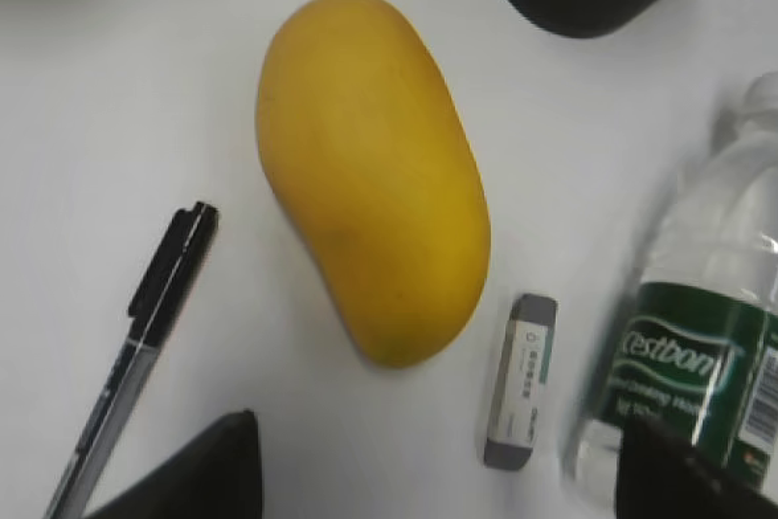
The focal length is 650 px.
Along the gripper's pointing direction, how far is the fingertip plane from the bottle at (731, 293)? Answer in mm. 98 millimetres.
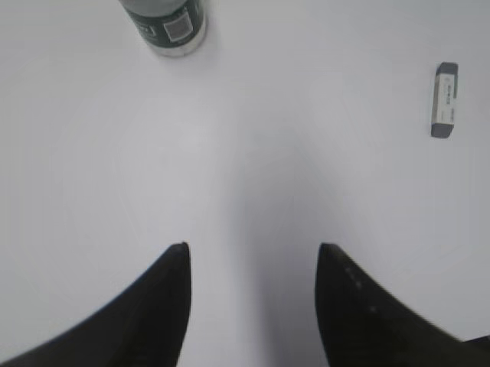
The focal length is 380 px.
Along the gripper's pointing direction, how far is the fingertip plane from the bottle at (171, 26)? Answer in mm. 206 millimetres.
